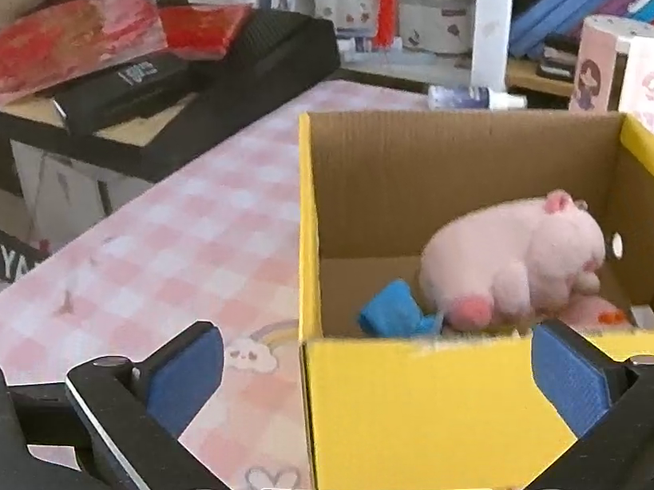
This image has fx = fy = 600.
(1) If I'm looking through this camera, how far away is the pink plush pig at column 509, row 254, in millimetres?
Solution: Approx. 312 mm
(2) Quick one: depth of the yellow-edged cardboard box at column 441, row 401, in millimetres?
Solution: Approx. 219 mm
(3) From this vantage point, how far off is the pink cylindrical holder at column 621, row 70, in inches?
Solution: Approx. 18 in
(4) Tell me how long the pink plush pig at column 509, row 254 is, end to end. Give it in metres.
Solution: Approx. 0.10 m
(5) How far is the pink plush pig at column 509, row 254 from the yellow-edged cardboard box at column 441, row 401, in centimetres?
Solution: Approx. 11 cm
